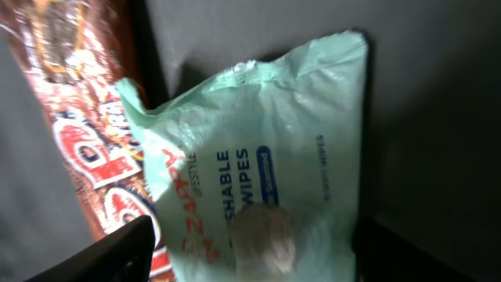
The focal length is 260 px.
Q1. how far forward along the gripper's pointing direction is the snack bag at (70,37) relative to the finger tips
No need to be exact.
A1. around 2 centimeters

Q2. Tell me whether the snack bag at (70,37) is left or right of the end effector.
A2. left

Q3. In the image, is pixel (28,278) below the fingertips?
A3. yes

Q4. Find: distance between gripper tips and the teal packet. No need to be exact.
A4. around 4 centimeters

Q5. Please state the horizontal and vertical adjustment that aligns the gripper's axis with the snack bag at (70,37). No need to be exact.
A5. 6 centimeters left and 7 centimeters up

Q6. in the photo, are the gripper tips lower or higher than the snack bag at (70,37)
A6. lower

